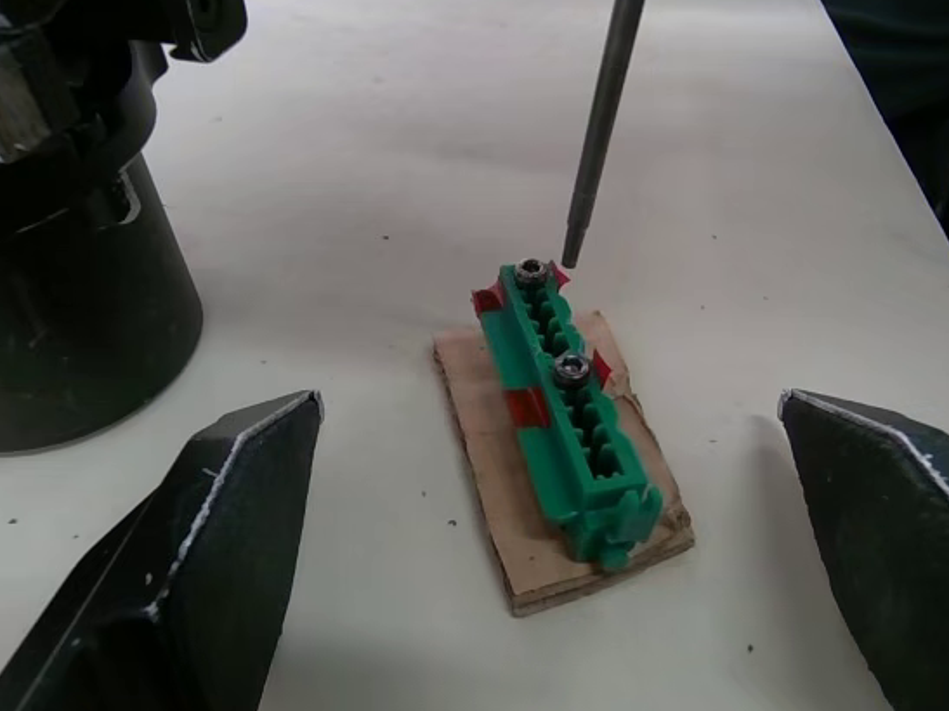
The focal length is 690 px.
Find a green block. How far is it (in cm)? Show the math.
Position in the image: (594, 489)
Edge pixels: (518, 438), (606, 396)
Size in pixels = sqrt((606 - 518)^2 + (438 - 396)^2) = 98 px
Real size ≈ 1.3 cm
Distance from the camera = focal length * real size / size in pixels = 690 * 1.3 / 98 = 9.2 cm
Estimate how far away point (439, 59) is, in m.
0.196
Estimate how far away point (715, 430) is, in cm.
11.0
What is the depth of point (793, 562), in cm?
9.4
